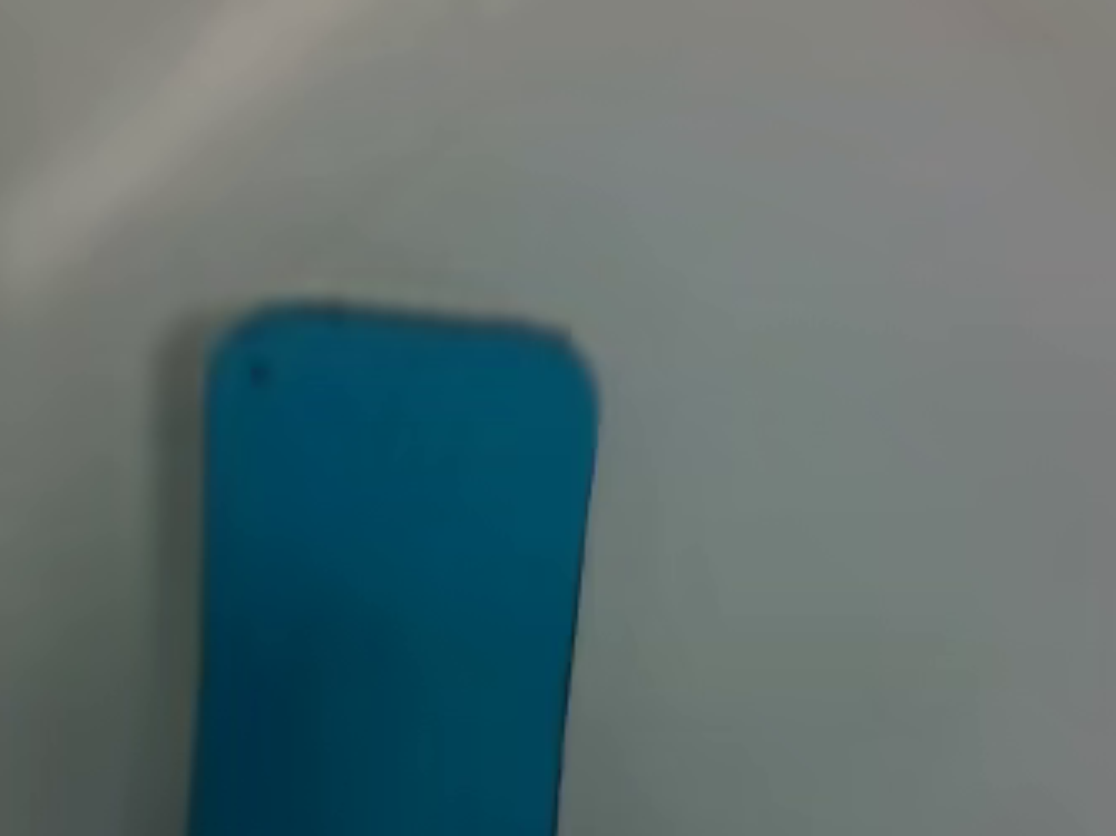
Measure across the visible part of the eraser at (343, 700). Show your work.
Physical size ≈ 4.6 cm
Opposite edges: (199, 687), (565, 722)
Size in the image = √((565 − 199)² + (722 − 687)²) = 368 px
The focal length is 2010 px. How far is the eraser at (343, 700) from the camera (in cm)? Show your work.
Distance from the camera = focal length × physical size / size in the image = 2010 × 4.6 / 368 = 25.1 cm
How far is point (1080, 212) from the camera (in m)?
0.251
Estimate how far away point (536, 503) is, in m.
0.246
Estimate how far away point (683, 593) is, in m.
0.264
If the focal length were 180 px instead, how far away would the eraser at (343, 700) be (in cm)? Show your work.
Distance from the camera = focal length × physical size / size in the image = 180 × 4.6 / 368 = 2.2 cm
